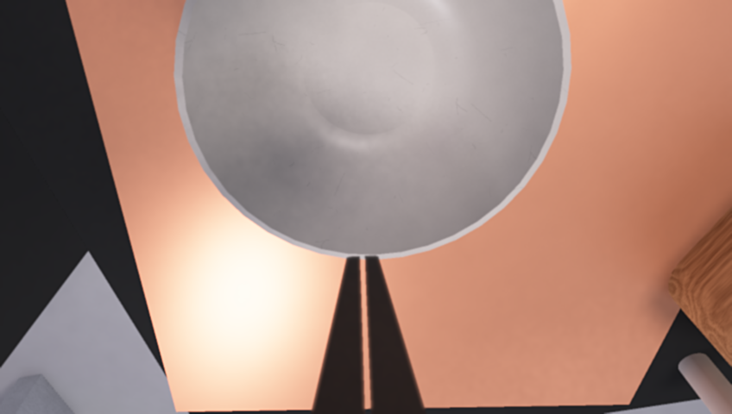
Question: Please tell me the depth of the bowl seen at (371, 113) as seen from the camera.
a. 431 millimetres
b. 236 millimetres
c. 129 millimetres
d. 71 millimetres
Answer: b

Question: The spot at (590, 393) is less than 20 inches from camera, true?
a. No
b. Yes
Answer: b

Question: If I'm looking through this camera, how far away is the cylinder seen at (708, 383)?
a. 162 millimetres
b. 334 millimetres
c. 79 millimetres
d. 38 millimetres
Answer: b

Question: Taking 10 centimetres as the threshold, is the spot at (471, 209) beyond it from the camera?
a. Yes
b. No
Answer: a

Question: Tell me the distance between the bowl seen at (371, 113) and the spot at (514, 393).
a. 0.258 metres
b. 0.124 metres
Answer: a

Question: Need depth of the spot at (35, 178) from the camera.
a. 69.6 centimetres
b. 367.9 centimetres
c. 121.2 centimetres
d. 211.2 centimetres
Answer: a

